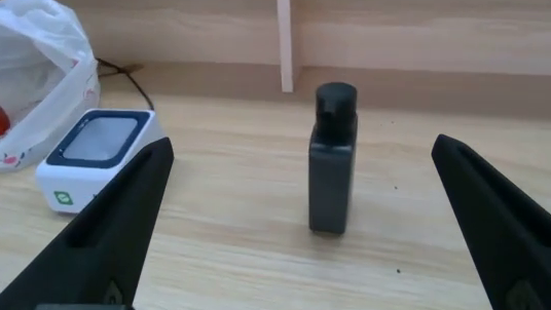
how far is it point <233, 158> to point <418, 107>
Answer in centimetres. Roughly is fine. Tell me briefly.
distance from point <233, 158> to point <418, 107> is roughly 27 centimetres
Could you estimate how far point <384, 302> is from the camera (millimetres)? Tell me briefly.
Measured from the camera, point <384, 302> is 267 millimetres away.
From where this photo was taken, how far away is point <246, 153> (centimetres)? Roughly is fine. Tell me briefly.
The distance between the lens and point <246, 153> is 43 centimetres.
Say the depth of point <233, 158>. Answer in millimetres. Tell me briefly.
The camera sees point <233, 158> at a depth of 423 millimetres.
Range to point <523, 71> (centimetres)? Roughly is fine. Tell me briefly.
From the viewpoint of this photo, point <523, 71> is 52 centimetres away.
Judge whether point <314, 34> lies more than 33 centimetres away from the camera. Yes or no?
yes
